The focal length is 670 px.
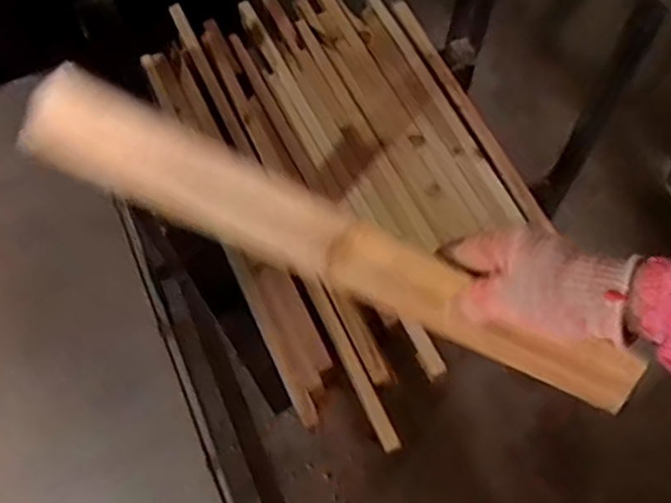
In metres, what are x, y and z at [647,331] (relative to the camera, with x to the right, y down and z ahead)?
(0.204, 0.052, 0.423)

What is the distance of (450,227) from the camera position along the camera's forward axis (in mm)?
834

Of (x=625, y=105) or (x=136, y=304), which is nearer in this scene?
(x=136, y=304)

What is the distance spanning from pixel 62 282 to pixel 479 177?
51.6 cm

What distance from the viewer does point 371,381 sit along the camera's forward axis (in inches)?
28.04

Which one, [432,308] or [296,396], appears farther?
[296,396]

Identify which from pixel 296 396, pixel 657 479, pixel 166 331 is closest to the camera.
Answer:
pixel 166 331

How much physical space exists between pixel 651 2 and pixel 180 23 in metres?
0.601

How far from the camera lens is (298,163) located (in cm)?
87.9

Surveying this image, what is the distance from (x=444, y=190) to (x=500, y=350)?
38.3cm

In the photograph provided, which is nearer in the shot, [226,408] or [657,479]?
[226,408]

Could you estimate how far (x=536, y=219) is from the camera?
82.9cm

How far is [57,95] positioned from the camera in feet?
1.525

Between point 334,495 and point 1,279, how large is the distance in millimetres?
760

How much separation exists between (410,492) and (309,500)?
192 millimetres

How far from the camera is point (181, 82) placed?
88.1 cm

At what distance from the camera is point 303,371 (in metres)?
0.723

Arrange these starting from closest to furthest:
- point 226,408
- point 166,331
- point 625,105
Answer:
1. point 166,331
2. point 226,408
3. point 625,105

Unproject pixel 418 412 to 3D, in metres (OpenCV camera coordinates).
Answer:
(0.155, 0.302, 1.241)

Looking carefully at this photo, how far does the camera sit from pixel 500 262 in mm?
468

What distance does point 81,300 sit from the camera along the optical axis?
60.4 cm

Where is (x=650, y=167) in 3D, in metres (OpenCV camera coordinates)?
(0.676, -0.181, 1.393)

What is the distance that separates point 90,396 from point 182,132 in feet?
0.820
